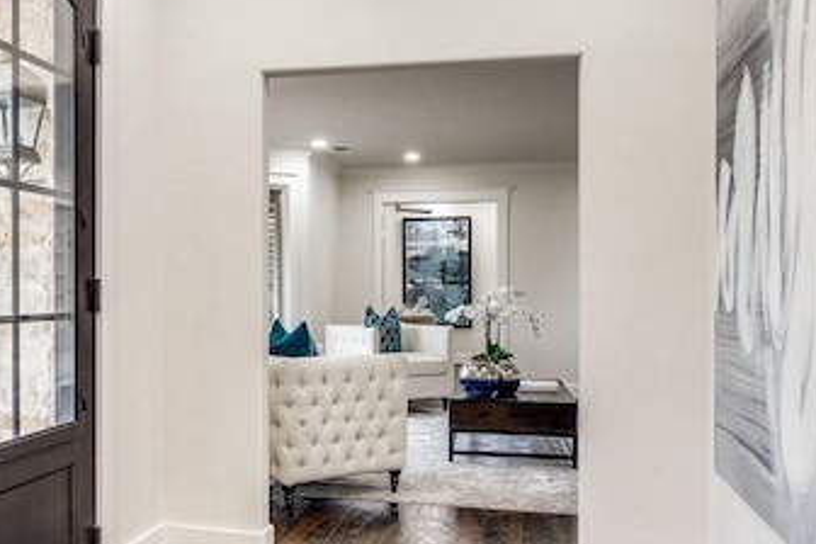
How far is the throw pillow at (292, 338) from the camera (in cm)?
477.7
